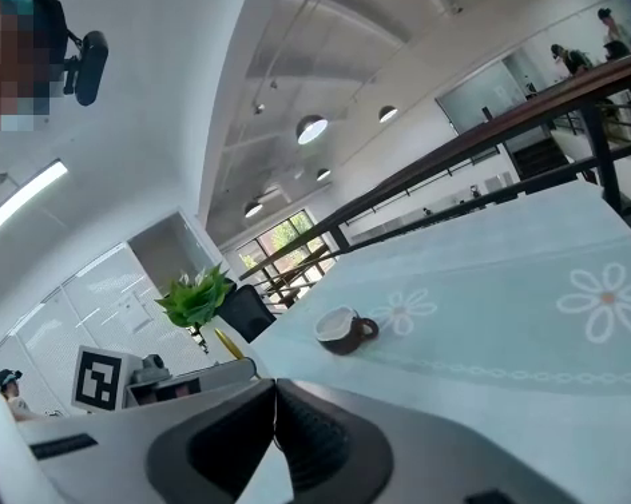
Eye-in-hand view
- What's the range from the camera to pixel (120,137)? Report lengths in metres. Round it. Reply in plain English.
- The camera sees pixel (120,137) at a depth of 1.82 m.
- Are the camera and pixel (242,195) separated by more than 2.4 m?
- Yes.
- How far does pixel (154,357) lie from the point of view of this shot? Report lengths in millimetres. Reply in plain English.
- The camera sees pixel (154,357) at a depth of 174 mm.
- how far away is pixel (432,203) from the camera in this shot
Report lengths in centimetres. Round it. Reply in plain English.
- The z-distance from the camera to pixel (432,203) is 516 cm.
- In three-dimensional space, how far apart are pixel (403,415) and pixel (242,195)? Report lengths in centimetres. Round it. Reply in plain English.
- The distance from pixel (403,415) to pixel (242,195) is 553 cm.
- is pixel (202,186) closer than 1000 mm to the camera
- No.
